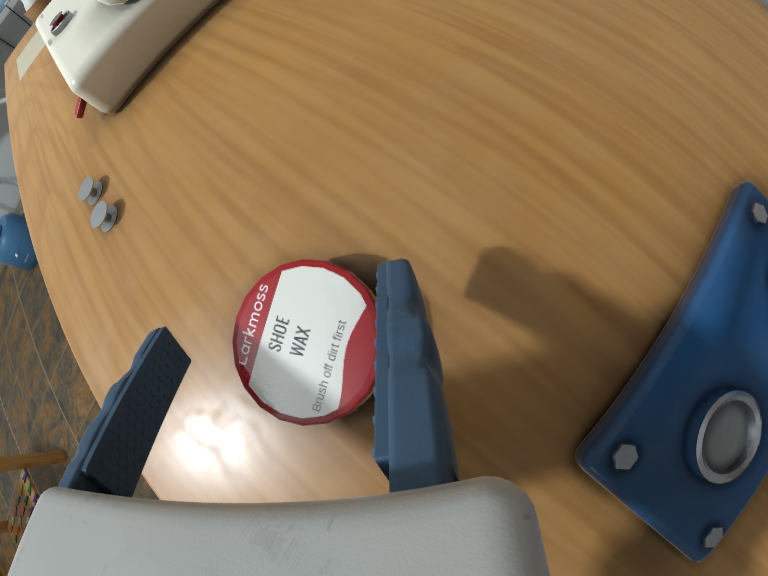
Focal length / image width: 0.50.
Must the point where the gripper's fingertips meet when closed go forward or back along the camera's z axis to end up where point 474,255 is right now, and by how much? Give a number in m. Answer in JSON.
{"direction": "forward", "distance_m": 0.032}

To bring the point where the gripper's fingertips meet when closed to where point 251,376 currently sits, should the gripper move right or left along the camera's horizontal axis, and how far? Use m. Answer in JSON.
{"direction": "left", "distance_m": 0.059}

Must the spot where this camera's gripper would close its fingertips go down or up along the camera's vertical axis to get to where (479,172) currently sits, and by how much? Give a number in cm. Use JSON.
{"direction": "up", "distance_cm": 5.7}

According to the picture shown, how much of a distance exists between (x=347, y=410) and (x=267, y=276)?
6.8 centimetres

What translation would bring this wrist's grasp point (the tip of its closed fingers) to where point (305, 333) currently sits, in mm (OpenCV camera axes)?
(-33, 19, 19)

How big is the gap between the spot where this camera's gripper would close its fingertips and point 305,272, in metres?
0.04

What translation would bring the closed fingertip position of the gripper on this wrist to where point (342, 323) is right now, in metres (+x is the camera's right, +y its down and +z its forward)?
(-0.017, 0.014, 0.016)

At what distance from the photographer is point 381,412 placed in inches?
3.07

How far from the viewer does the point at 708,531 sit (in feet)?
0.33

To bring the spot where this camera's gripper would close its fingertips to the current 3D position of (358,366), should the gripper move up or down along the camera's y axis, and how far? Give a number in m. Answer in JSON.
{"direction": "down", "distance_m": 0.031}

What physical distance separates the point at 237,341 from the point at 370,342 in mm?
62

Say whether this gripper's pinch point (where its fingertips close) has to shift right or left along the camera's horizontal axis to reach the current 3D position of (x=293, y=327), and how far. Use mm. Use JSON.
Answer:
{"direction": "left", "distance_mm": 39}

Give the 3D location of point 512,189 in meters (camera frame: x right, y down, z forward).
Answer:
(0.061, -0.047, 0.170)

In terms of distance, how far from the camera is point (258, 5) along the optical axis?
0.783 feet

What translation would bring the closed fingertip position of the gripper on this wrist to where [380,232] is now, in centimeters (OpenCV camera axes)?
(-0.2, -2.7, 4.4)

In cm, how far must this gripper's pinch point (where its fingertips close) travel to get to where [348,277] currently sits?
2.5

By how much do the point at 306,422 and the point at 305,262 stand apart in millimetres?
68

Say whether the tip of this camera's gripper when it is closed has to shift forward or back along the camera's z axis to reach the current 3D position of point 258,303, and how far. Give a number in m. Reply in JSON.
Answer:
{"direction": "forward", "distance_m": 0.026}

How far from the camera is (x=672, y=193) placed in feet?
0.50

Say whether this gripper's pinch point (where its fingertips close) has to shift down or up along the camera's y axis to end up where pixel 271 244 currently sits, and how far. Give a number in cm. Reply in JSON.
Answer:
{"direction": "up", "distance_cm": 2.3}
